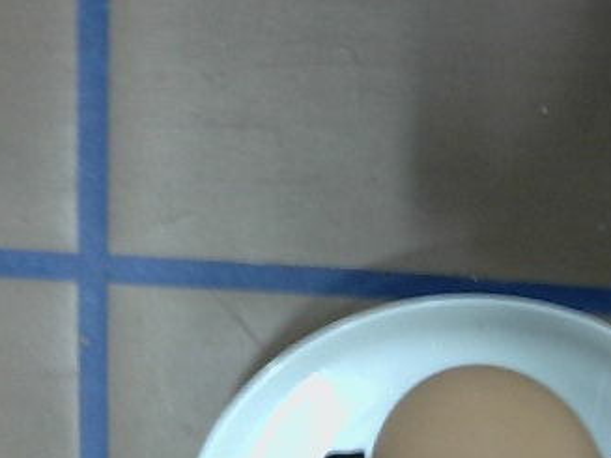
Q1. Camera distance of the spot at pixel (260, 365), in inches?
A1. Looks like 11.3 in.

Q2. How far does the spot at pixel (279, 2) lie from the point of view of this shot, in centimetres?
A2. 26.0 cm from the camera.

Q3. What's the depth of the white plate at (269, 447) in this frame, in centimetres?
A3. The camera is 28.3 cm from the white plate at (269, 447).

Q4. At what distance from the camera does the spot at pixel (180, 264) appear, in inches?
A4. 11.1 in, roughly.

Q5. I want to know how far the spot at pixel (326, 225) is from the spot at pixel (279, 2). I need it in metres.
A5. ~0.069 m

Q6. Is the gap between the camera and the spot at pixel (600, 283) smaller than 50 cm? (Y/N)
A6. Y

